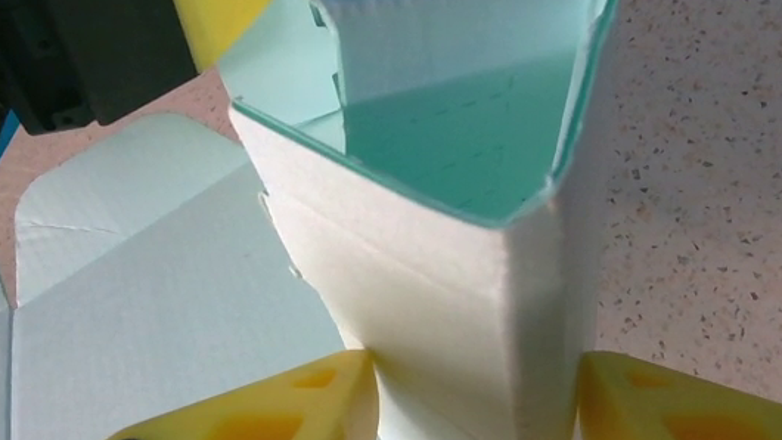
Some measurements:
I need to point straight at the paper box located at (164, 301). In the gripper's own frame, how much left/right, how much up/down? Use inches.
Go 4.2 in to the left and 2.2 in down.

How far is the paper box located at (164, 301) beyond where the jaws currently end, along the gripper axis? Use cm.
Still 8.6 cm.

